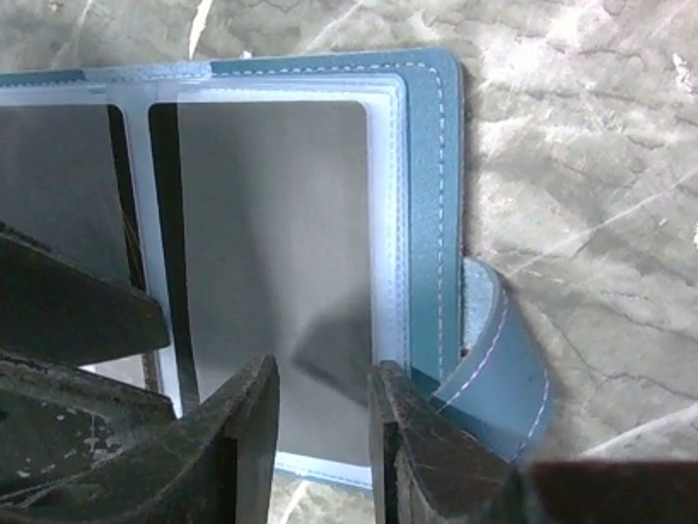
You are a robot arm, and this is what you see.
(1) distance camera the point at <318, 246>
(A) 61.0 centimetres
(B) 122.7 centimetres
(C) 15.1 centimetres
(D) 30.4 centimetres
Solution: (C)
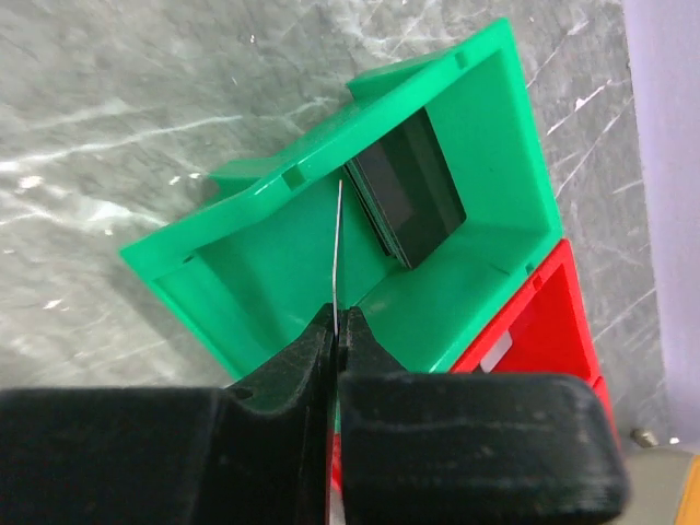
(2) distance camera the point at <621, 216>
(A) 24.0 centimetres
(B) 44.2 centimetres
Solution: (B)
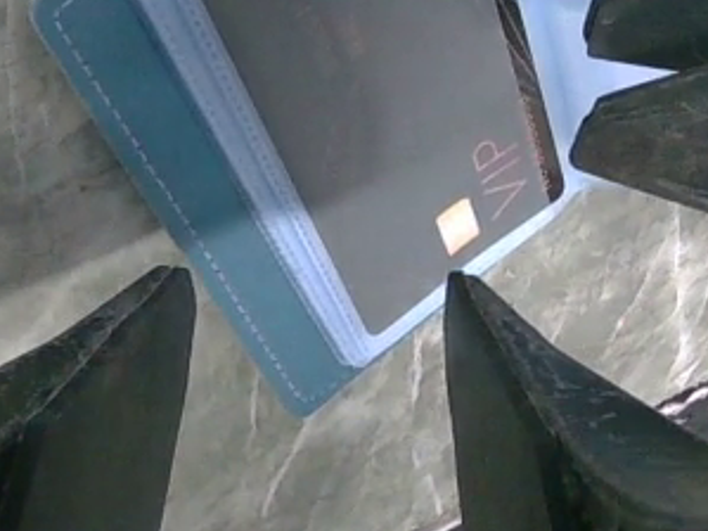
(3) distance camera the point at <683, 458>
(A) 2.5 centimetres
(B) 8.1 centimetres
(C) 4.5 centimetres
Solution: (B)
